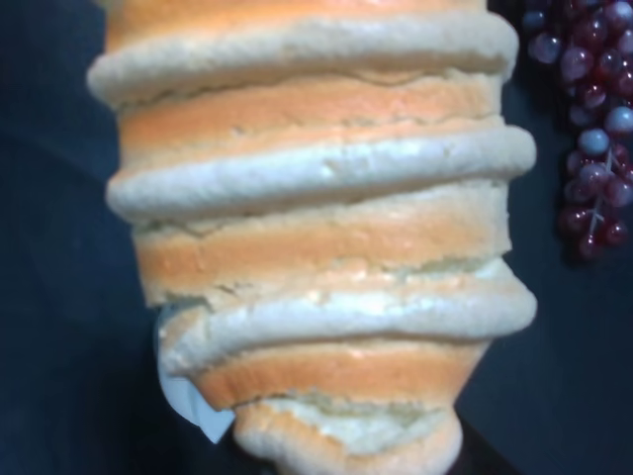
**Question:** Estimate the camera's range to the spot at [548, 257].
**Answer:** Approximately 419mm

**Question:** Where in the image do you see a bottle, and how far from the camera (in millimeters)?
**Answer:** Not in this picture

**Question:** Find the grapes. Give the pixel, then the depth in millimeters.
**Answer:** [588, 130], 401mm

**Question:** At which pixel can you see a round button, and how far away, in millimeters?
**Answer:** Not in frame

